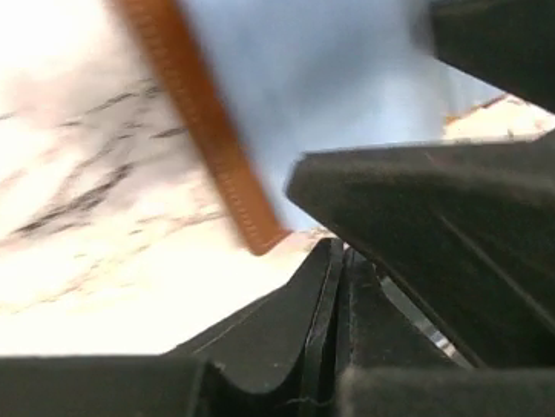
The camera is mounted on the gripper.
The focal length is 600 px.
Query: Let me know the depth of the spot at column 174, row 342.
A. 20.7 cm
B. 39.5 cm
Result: A
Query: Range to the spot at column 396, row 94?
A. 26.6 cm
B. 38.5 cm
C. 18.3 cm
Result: C
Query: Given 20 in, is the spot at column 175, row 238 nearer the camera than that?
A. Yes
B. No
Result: A
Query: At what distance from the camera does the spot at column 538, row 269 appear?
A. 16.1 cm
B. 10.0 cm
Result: B
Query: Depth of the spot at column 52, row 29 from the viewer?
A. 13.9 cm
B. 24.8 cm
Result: A
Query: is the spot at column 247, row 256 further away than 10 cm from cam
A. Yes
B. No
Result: A
